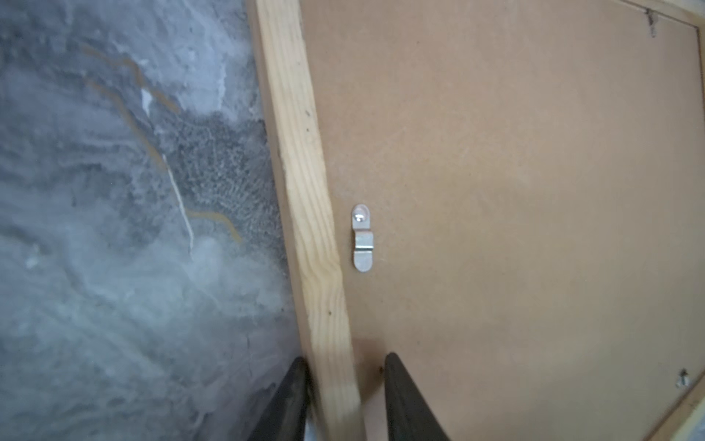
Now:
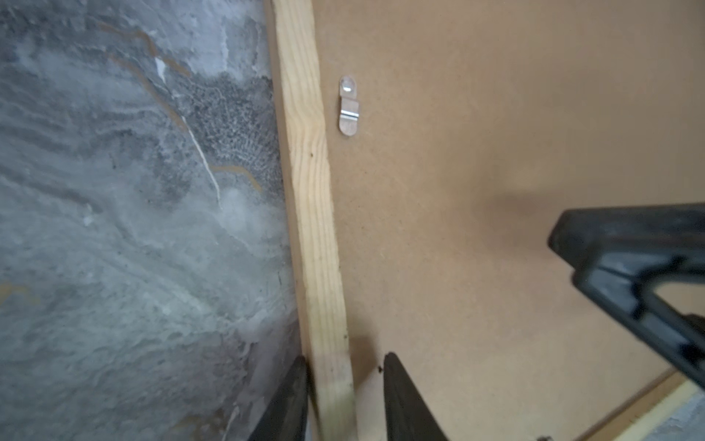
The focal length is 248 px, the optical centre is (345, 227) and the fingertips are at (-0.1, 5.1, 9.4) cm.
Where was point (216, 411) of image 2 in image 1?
out of view
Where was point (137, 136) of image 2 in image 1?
[107, 172]
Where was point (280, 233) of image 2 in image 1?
[256, 290]
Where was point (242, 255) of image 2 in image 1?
[209, 312]
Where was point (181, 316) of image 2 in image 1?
[127, 379]
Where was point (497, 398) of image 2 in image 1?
out of view
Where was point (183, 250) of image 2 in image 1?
[141, 303]
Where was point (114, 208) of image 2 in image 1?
[66, 250]
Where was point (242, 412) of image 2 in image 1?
out of view
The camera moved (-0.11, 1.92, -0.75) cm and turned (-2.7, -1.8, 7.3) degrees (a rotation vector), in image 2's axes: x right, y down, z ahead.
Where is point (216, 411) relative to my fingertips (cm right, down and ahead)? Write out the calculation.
Match in image 1: out of view, so can't triangulate
Depth by eye: about 9.3 cm
Right of the camera: about -4.8 cm
Down from the camera: about 6.4 cm
Offset = (right, down, depth) - fingertips = (-4.8, 6.4, 9.3) - (-0.1, 5.1, 9.4) = (-4.7, 1.3, -0.1) cm
Between the fingers? maybe
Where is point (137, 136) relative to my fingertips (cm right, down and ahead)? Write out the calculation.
Match in image 1: (107, 172)
Lens distortion: small
Without the rotation = (107, 172) rotated by (2.7, 1.8, -7.3) degrees = (114, 191)
Shift in y = 191 - 136 = 55 px
Pixels from centre = 191 - 227 = -36 px
Depth = (focal length * move down - pixels from centre * move ahead) / shift = (248 * 1.92 - (-36) * (-0.75)) / 55 = (476.16 - 27) / 55 = 449.16 / 55 = 8.2 cm
Right of the camera: about -6.8 cm
Down from the camera: about -2.8 cm
Offset = (right, down, depth) - fingertips = (-6.8, -2.8, 8.2) - (-0.1, 5.1, 9.4) = (-6.7, -7.9, -1.2) cm
Between the fingers? no
